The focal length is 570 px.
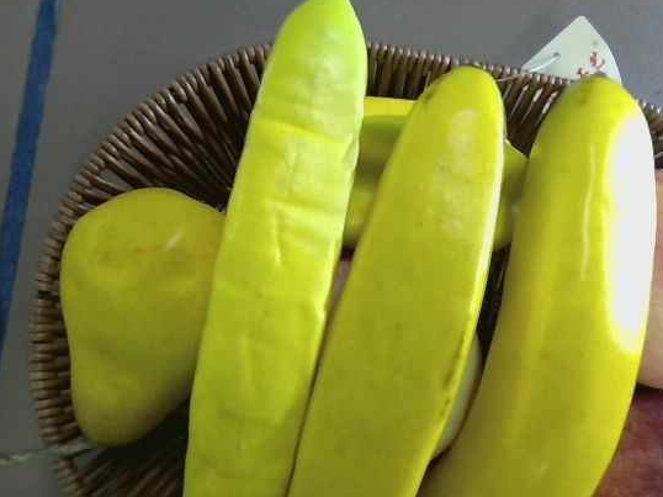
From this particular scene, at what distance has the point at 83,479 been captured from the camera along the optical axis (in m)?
0.207

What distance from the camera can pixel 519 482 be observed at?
0.541ft

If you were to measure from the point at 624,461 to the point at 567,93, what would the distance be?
5.27 inches

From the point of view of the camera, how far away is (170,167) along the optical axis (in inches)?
9.16

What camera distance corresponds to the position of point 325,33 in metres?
0.172

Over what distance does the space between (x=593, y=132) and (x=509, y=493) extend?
11.3 centimetres

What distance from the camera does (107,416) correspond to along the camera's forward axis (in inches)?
7.54

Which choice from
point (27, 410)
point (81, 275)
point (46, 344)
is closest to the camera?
point (81, 275)

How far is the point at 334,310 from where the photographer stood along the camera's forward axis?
0.515 feet

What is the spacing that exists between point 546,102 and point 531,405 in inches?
5.22

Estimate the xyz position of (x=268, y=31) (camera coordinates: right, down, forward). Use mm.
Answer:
(-30, -101, 267)

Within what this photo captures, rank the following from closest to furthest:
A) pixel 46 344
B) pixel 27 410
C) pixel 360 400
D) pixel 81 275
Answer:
pixel 360 400, pixel 81 275, pixel 46 344, pixel 27 410

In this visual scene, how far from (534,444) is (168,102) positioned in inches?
6.83

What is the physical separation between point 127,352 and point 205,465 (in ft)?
0.149

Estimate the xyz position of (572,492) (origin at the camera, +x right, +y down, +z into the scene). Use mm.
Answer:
(69, 70, 165)

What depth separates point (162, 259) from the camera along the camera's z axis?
0.174 m

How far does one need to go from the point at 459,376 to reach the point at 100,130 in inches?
7.65

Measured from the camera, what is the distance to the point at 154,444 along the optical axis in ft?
0.752

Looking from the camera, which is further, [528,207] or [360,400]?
[528,207]

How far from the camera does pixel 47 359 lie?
20.8 cm

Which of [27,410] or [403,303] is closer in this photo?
[403,303]

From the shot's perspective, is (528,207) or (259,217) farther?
(528,207)

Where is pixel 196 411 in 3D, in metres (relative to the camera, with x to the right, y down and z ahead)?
(-0.037, 0.045, 0.155)
